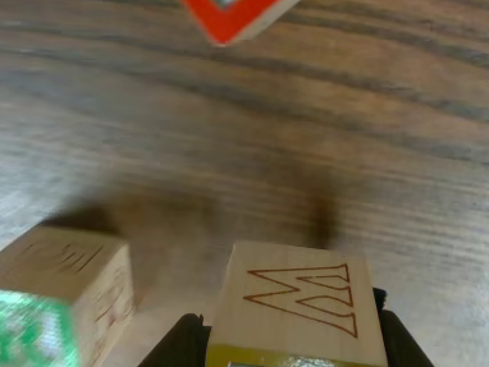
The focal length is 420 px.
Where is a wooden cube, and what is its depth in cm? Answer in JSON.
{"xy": [296, 352], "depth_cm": 7.0}
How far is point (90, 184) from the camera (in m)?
0.12
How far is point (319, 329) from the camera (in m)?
0.07
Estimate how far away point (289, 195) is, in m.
0.11
